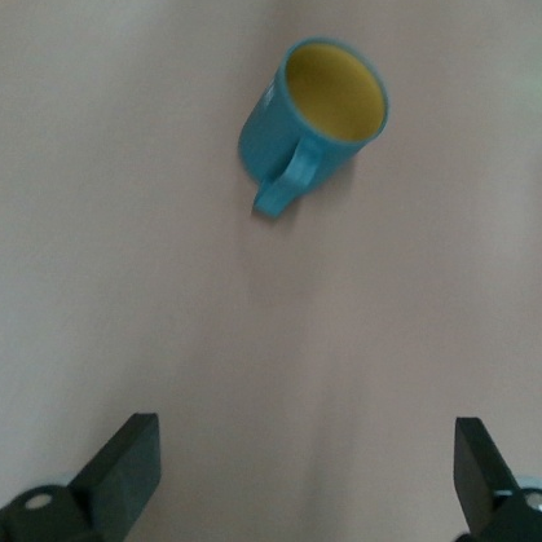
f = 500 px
How far is the handle at 277,193 from the end effector fingertips? No need to be exact.

The handle at 277,193 is 199 mm away.

If we only count the gripper's forward direction, how far is the cup at 294,120 from the fingertips? No need to be exact.

Roughly 154 mm ahead of the tips.

Is the cup at 294,120 left or right of the gripper, and by how much? No need to be exact.

It comes to 18 mm left.

Up or down from the gripper's aim in the wrist cam: how far to the cup at 294,120? No need to be exact.

Roughly 120 mm up.

